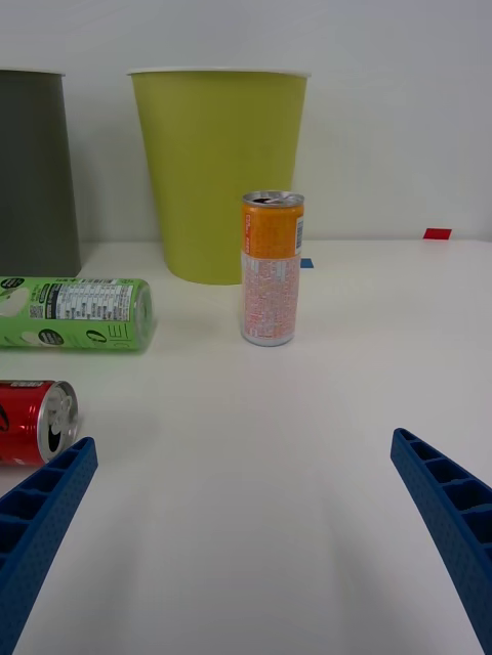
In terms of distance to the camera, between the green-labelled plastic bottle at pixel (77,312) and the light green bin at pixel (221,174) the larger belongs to the light green bin.
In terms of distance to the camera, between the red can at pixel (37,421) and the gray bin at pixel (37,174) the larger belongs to the gray bin.
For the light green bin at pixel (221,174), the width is 16.8 centimeters.
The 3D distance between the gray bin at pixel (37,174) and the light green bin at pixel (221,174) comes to 19.9 centimeters.
